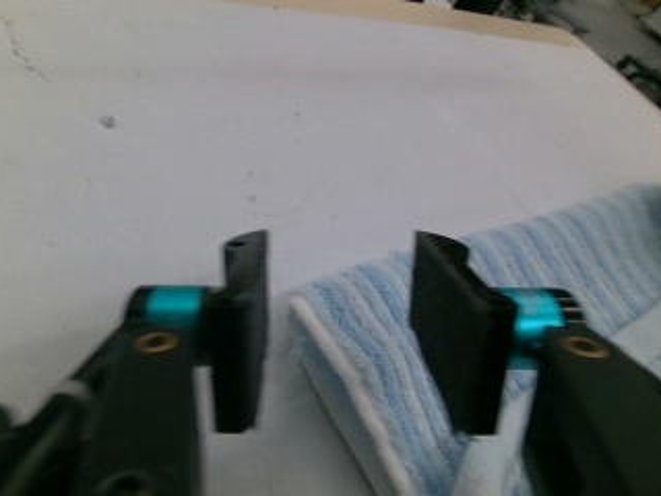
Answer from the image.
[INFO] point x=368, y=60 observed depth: 272 mm.
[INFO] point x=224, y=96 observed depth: 195 mm.
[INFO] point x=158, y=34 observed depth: 201 mm.
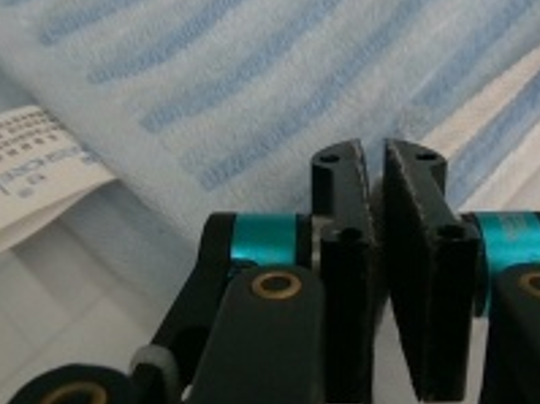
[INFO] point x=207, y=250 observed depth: 85 mm.
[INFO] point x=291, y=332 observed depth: 62 mm.
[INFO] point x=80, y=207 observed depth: 128 mm.
